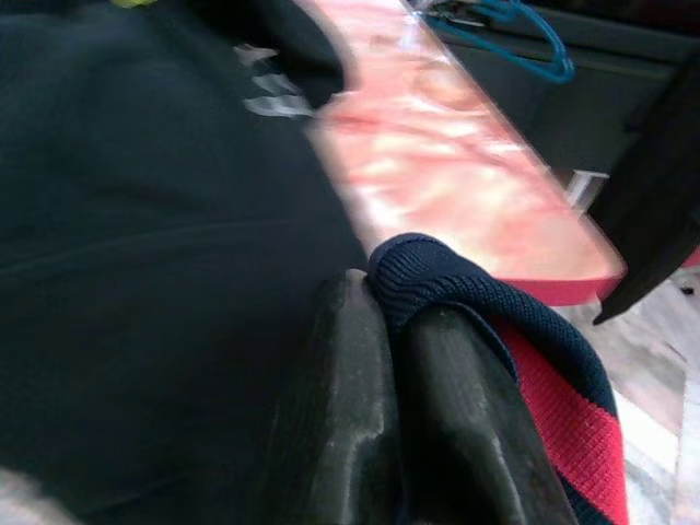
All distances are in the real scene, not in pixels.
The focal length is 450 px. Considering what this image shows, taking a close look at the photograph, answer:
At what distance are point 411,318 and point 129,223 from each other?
0.261ft

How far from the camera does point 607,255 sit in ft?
0.674

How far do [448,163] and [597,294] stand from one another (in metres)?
0.099

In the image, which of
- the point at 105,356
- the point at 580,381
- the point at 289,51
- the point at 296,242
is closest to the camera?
the point at 580,381

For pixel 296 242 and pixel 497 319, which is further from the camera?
pixel 296 242

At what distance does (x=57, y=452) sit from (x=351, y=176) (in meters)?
0.147

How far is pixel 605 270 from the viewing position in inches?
7.75

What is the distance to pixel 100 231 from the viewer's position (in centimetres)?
10.6

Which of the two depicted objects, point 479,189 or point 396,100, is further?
point 396,100

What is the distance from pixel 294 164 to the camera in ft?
0.484

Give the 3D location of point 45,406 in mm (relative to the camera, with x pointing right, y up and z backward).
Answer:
(-60, -29, -87)

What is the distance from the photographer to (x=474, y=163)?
0.811 ft

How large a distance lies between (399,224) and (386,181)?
0.035 metres

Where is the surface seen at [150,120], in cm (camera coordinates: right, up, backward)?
(-6.0, 4.1, -13.2)

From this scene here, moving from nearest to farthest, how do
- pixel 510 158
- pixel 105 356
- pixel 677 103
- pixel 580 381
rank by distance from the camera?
pixel 580 381 < pixel 105 356 < pixel 510 158 < pixel 677 103

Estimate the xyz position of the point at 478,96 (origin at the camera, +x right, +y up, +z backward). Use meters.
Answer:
(0.092, 0.120, -0.328)

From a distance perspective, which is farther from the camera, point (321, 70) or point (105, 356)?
point (321, 70)

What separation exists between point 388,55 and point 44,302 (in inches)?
13.45

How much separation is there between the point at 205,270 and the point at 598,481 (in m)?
0.089

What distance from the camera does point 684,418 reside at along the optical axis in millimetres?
1058

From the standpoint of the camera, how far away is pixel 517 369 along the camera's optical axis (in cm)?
7.1

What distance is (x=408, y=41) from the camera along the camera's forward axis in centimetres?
41.4

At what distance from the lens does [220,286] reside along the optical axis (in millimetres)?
105
